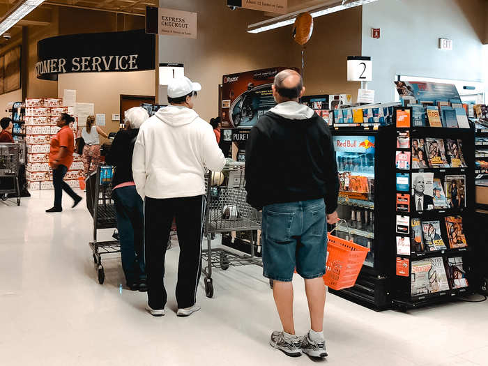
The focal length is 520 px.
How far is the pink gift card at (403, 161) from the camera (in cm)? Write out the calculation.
Endpoints: (403, 151), (403, 169)
True size ~ 14.1 cm
Size in pixels = 169 - 151 = 18 px
Depth = focal length * true size / size in pixels = 520 * 14.1 / 18 = 407.3 cm
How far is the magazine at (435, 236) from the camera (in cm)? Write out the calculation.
Endpoints: (428, 221), (437, 251)
True size ~ 25.6 cm
Size in pixels = sqrt((437 - 428)**2 + (251 - 221)**2) = 31 px
Depth = focal length * true size / size in pixels = 520 * 25.6 / 31 = 429.4 cm
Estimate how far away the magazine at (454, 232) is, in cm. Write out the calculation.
Endpoints: (452, 216), (458, 248)
True size ~ 28.1 cm
Size in pixels = sqrt((458 - 452)**2 + (248 - 216)**2) = 33 px
Depth = focal length * true size / size in pixels = 520 * 28.1 / 33 = 442.8 cm
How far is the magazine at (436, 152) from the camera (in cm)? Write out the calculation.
Endpoints: (433, 138), (438, 167)
True size ~ 24.7 cm
Size in pixels = sqrt((438 - 433)**2 + (167 - 138)**2) = 29 px
Depth = focal length * true size / size in pixels = 520 * 24.7 / 29 = 442.9 cm
